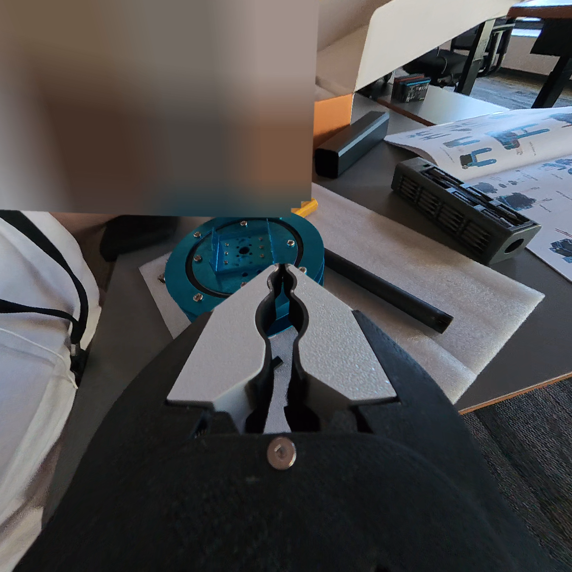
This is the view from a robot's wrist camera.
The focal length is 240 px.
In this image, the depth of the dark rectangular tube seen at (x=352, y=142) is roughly 37.8 cm.
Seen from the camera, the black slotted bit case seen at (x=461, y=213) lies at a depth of 25.4 cm.
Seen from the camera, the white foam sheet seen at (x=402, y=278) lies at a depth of 24.2 cm.
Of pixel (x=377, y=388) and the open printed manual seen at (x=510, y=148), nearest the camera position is pixel (x=377, y=388).
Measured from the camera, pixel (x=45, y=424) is 17.5 cm away.
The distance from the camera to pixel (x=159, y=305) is 25.9 cm.
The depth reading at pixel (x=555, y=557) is 56.2 cm.
